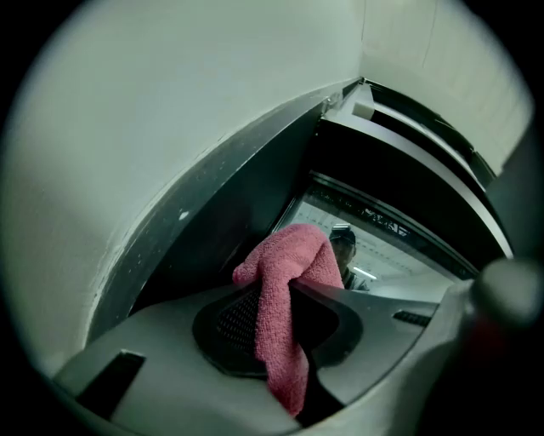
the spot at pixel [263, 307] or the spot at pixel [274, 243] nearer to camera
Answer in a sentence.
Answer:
The spot at pixel [263, 307] is nearer the lens.
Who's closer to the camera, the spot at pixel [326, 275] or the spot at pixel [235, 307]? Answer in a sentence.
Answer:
The spot at pixel [235, 307] is in front.
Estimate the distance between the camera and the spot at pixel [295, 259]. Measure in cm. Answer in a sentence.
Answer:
The depth is 10.0cm.
